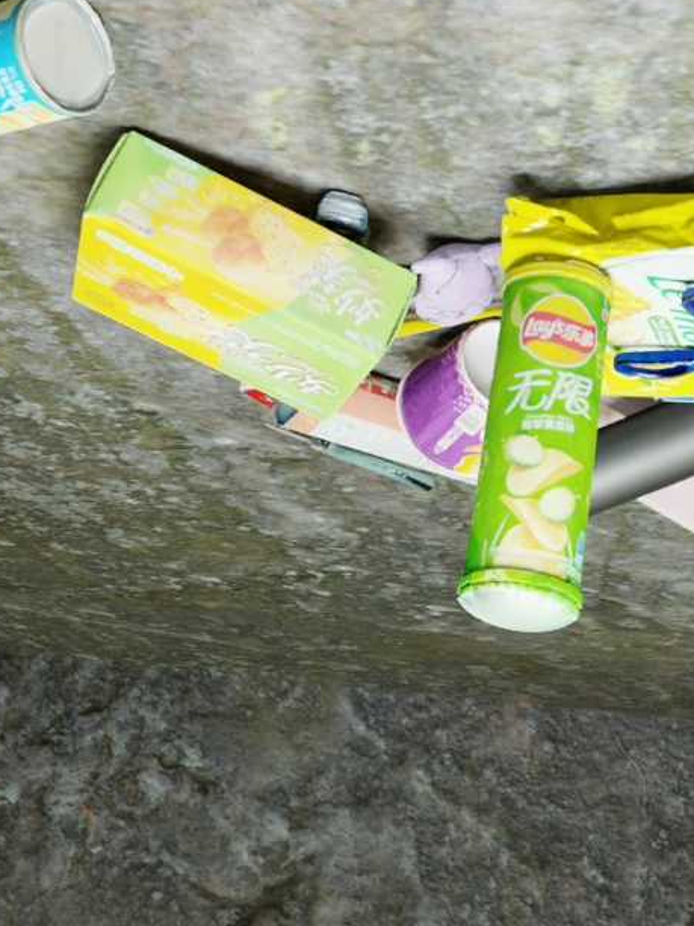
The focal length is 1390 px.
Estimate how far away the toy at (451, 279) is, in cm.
99.5
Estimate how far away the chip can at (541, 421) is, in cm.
82.7
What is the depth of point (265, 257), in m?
0.907
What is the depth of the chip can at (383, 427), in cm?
124.1
